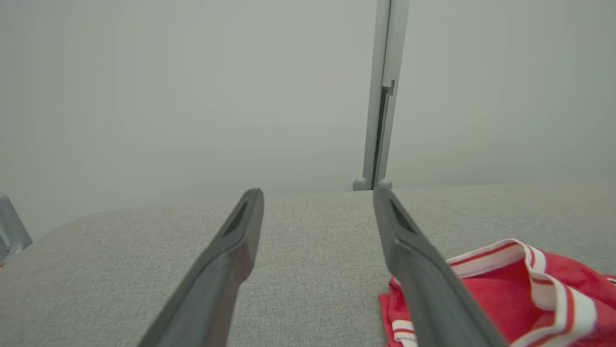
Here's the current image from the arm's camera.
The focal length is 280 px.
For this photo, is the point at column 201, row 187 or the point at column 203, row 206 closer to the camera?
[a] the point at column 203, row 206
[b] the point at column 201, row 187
a

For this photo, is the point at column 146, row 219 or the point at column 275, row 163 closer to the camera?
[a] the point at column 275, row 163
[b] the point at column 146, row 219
b

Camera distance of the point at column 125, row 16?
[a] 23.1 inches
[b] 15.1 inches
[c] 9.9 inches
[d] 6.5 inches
a

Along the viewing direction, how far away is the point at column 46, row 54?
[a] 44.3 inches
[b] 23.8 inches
b

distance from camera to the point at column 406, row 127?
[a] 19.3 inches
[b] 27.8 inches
b

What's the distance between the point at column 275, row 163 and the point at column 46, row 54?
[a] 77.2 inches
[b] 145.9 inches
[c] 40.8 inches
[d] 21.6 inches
d

